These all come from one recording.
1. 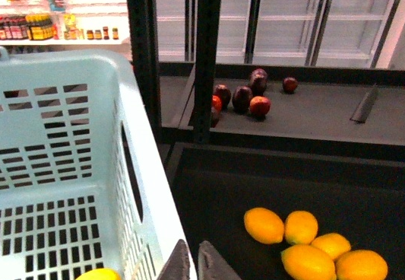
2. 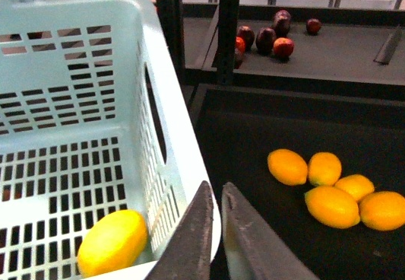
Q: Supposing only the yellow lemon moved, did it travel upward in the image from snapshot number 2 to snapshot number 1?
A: no
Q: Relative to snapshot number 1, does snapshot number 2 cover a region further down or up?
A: down
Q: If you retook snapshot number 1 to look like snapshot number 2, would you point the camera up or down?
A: down
